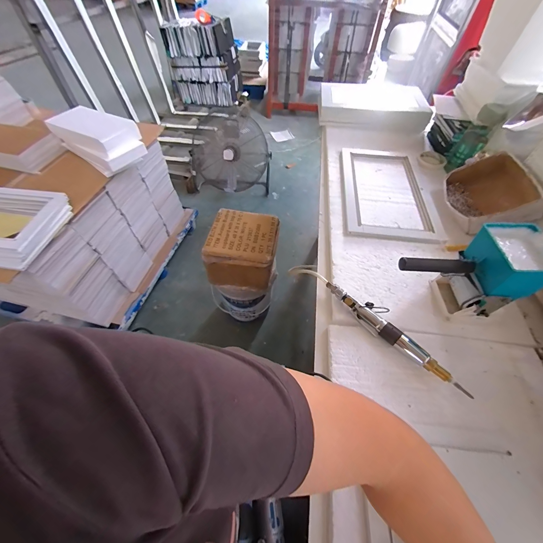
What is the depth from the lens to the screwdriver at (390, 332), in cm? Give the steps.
Edge pixels: (327, 282), (471, 398)
Physical size across the view ≈ 36.8 cm
Size in pixels = √((471 − 327)² + (398 − 282)²) = 185 px
Focal length ≈ 250 px
Distance from the camera = focal length × physical size / size in pixels = 250 × 36.8 / 185 = 49.7 cm
